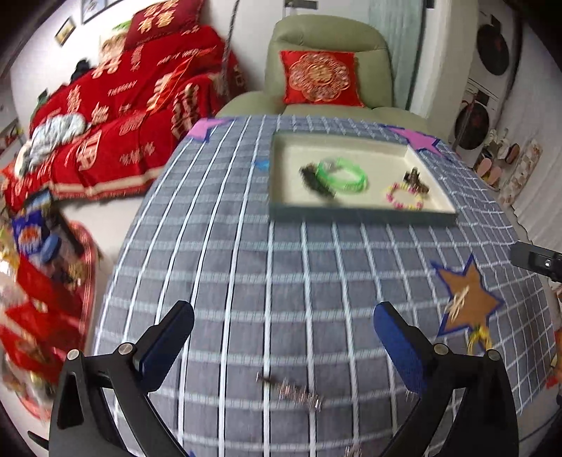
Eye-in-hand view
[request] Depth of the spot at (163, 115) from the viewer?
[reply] 82.0 cm
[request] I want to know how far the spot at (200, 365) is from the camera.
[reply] 16.7 cm
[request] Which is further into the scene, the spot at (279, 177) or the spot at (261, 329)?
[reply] the spot at (279, 177)
